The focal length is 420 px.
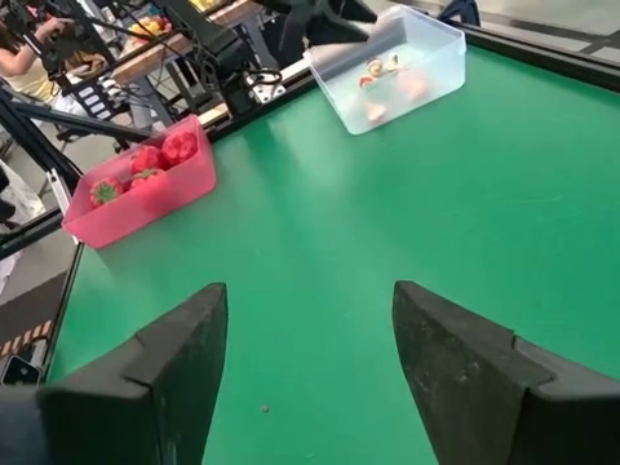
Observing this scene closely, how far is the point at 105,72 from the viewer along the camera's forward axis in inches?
82.11

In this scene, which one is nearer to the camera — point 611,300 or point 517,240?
point 611,300

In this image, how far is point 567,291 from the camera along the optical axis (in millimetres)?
334

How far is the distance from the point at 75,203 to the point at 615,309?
0.73 meters

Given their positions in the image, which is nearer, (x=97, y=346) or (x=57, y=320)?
(x=97, y=346)

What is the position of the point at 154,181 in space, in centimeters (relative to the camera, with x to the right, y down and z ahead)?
(-23.8, -7.8, 62.7)

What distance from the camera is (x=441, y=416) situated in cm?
8.5

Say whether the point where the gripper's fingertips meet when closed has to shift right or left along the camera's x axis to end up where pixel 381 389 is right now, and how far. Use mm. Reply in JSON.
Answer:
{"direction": "right", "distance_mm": 53}

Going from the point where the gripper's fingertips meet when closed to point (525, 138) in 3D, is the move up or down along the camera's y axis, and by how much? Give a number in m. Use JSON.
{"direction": "up", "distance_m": 0.120}

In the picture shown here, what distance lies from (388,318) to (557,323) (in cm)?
12.3

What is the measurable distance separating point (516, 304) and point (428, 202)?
0.15 meters

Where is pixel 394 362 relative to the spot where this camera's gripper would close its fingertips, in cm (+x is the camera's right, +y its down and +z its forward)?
(6.5, 8.5, 23.2)

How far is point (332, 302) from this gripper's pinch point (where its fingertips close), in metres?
0.30

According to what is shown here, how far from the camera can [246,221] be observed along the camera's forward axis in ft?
1.86

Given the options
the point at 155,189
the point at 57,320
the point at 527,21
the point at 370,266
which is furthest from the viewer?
the point at 527,21

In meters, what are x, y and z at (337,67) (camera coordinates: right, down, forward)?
(0.051, -0.311, 0.803)

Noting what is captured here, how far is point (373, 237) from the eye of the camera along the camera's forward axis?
45.3 centimetres

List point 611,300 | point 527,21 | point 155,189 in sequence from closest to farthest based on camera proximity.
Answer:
point 611,300 → point 155,189 → point 527,21

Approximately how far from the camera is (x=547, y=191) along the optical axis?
0.41 meters

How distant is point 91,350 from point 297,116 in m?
0.49

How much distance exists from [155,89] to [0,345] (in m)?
1.78

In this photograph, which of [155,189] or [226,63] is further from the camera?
[226,63]

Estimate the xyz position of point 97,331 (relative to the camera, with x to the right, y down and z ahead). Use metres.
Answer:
(-0.271, 0.126, 0.515)

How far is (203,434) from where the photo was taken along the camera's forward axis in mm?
84

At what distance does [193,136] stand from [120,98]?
1899 millimetres

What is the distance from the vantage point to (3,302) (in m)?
2.70

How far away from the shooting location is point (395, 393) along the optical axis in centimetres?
32.3
